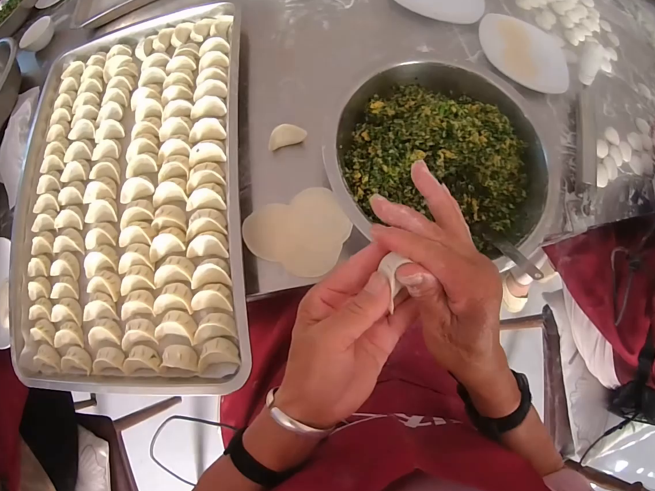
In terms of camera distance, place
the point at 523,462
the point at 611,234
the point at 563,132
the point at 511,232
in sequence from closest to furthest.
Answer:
the point at 523,462, the point at 511,232, the point at 563,132, the point at 611,234

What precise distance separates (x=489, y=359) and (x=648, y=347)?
0.436 meters

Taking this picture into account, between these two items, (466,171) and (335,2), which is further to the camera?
(335,2)

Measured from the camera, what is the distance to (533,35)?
0.501m

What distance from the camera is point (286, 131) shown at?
1.444ft

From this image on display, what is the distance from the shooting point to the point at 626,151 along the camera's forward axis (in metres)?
0.480

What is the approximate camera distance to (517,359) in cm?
106.4

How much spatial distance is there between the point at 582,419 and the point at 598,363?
4.86 inches

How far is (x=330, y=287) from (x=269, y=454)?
0.140m

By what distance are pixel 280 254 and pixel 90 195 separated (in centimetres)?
29.7

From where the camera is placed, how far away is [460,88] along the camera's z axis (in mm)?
434

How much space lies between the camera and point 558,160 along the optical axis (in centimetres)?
47.4

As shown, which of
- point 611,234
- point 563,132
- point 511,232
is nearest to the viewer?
point 511,232

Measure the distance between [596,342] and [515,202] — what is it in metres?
0.349

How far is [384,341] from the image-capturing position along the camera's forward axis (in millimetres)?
255

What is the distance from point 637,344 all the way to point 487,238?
0.368m

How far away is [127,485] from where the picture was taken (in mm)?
538

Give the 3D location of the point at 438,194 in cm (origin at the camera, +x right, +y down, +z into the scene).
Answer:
(7.8, -3.6, 23.9)

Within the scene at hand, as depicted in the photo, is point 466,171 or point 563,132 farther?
point 563,132

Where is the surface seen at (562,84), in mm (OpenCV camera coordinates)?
(419, -295, 485)

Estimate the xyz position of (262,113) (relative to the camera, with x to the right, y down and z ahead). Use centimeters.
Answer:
(-9.8, -19.8, 49.7)

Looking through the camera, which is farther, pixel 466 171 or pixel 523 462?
pixel 466 171

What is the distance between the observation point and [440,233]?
228mm
